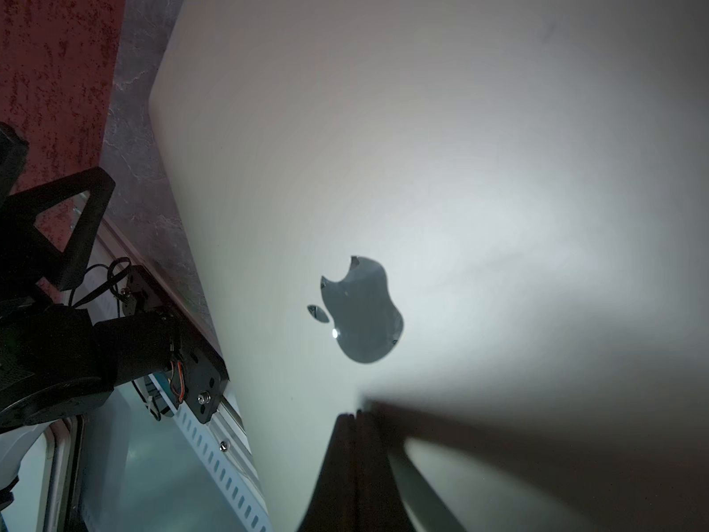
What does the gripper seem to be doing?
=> Reaching toward a laptop's lid
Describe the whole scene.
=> A silvery laptop lid with a shiny Apple logo fills most of the view, with the tips of a dark gripper in front of it. On the left are black mechanical parts with wires and a metal rail with slots. A mottled red surface and a grey marbled one show in the upper left corner.
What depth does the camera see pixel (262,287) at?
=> Roughly 12.3 centimeters
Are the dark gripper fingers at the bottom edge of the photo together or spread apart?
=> The gripper's fingers are together, with their tips touching or nearly so.
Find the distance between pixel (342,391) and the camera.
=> Roughly 10.3 centimeters
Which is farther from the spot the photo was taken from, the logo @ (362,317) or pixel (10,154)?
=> Pixel (10,154)
